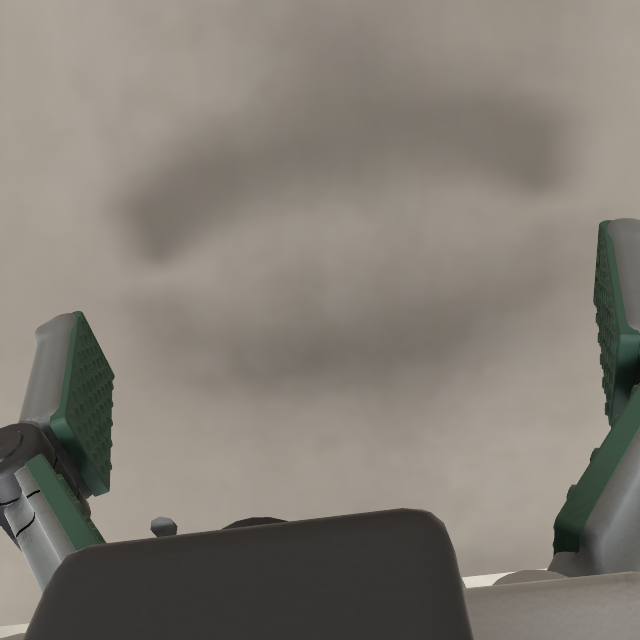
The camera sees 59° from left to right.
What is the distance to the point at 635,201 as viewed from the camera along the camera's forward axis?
191mm

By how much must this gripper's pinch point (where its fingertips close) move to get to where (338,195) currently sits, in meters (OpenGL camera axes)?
(0.002, 0.038, -0.032)

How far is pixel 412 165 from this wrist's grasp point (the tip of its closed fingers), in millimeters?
59

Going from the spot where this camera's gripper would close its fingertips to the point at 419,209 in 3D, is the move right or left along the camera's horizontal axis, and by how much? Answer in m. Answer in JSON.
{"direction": "right", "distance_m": 0.030}

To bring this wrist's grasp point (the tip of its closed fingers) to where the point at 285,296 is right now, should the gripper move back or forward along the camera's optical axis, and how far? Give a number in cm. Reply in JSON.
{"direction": "forward", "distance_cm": 5.4}

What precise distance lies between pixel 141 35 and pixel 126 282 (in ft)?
0.278

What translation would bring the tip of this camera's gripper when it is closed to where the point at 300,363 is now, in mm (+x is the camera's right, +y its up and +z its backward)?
(-12, -22, -72)

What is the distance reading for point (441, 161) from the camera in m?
0.184

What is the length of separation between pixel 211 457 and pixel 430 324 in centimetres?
11.9

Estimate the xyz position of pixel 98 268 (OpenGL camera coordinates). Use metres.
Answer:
(-0.081, 0.019, -0.207)

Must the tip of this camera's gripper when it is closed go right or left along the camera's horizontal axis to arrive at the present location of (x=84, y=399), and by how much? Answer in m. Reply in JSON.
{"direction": "left", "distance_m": 0.061}

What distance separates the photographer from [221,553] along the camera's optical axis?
0.042 meters

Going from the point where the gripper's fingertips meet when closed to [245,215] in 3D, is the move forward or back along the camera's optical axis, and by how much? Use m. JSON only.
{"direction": "forward", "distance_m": 0.037}

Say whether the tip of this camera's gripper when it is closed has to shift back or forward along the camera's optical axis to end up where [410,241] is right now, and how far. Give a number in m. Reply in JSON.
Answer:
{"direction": "forward", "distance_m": 0.041}

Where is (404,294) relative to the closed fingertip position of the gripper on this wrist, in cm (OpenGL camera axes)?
(2.7, 0.5, -5.3)

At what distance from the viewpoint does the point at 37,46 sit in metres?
0.167

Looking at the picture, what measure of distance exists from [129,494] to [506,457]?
18.0 cm

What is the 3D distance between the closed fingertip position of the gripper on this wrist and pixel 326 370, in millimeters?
78

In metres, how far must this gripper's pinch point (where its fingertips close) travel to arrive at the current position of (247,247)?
0.057

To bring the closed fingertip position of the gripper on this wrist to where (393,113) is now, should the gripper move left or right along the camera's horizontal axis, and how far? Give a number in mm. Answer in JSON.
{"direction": "right", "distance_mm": 19}
